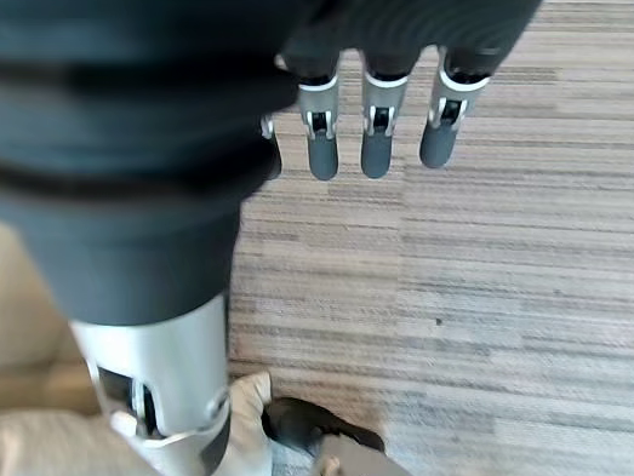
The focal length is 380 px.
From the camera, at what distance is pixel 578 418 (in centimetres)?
52.2

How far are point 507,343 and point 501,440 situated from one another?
131 millimetres

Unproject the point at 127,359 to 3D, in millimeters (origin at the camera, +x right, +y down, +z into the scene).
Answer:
(-34, 22, 67)

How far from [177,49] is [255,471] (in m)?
0.545

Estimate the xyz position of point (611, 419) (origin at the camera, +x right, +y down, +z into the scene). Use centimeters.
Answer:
(39.9, 24.7, 51.8)

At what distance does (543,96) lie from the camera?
2.057 ft

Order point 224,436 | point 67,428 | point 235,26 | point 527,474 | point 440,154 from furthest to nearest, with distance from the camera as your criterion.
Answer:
point 527,474 > point 67,428 > point 440,154 > point 224,436 > point 235,26

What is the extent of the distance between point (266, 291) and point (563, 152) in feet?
1.657

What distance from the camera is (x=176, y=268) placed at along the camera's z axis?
6.1 centimetres

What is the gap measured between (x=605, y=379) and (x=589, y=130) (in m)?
0.370

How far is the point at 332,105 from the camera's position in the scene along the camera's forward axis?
5.87 inches

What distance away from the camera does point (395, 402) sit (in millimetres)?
539

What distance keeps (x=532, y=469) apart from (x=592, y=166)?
44.6 cm

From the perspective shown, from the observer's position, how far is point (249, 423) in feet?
1.704

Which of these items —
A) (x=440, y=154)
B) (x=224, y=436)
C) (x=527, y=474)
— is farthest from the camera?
(x=527, y=474)

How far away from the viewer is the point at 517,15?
0.237 ft

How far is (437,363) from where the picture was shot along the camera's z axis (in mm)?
548

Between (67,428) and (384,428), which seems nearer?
(67,428)

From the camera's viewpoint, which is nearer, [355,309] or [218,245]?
[218,245]

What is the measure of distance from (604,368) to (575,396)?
0.057 m

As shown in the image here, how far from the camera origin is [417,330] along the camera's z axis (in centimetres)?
56.0

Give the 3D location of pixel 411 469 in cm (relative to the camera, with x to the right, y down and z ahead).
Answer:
(13.0, 32.0, 51.8)

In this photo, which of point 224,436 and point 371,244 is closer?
point 224,436
